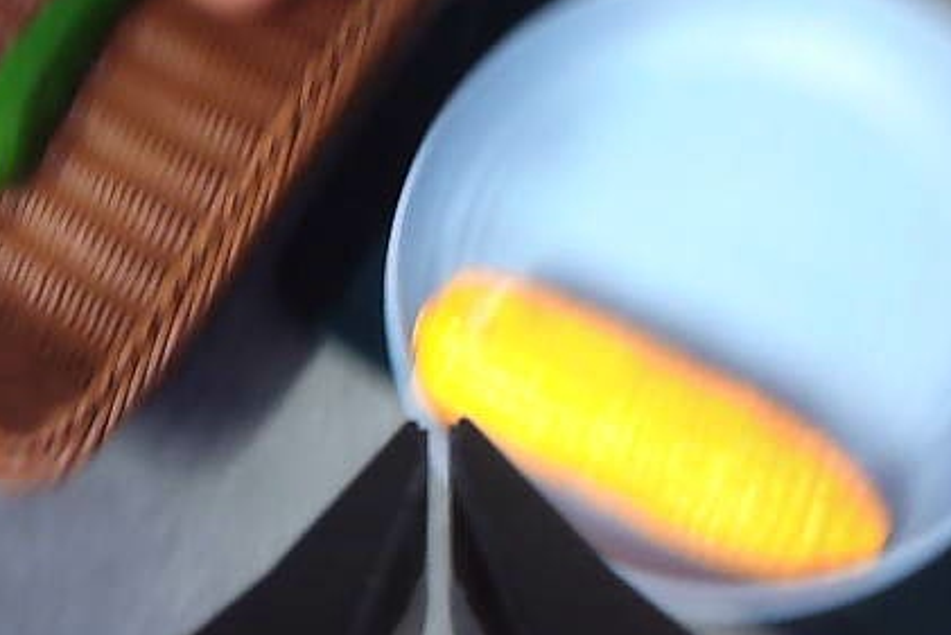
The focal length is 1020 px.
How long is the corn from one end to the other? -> 13.8 cm
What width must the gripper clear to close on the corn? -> 5.0 cm
